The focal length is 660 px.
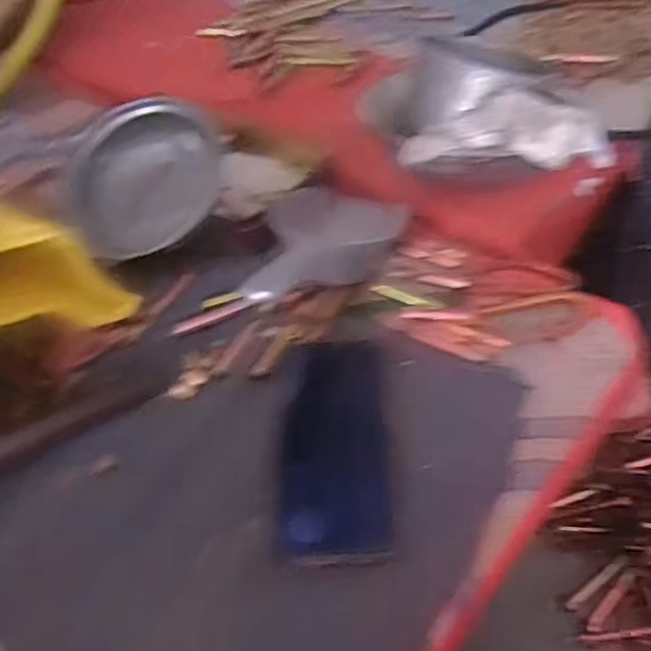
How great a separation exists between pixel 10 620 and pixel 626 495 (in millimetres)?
779

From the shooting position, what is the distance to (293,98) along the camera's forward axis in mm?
771

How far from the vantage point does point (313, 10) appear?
94.3 centimetres

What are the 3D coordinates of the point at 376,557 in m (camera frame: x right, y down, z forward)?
(0.030, 0.136, 0.386)

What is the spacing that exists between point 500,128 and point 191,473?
0.38 metres

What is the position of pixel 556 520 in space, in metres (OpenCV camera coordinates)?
(0.314, 0.265, 0.897)

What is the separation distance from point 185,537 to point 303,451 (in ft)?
0.30

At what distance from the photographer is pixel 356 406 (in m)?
0.46

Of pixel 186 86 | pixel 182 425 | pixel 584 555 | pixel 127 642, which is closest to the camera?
pixel 127 642

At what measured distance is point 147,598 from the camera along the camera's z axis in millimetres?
396

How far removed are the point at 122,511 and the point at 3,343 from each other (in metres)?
0.15

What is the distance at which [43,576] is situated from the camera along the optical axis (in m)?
0.39

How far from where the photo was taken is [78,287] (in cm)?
42.1

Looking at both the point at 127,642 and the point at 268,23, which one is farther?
the point at 268,23

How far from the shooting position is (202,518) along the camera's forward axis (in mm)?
413

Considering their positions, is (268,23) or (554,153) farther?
(268,23)

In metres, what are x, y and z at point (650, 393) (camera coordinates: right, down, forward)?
(0.450, 0.094, 0.913)

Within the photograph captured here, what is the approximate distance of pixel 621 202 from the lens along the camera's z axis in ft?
2.47

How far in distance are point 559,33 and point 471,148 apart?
0.44m

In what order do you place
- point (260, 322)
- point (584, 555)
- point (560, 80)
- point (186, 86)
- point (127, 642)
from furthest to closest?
point (584, 555)
point (186, 86)
point (560, 80)
point (260, 322)
point (127, 642)

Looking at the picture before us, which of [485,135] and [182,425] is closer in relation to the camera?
[182,425]

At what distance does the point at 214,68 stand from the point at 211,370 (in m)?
0.52

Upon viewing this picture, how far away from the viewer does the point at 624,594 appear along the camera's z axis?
81.4cm
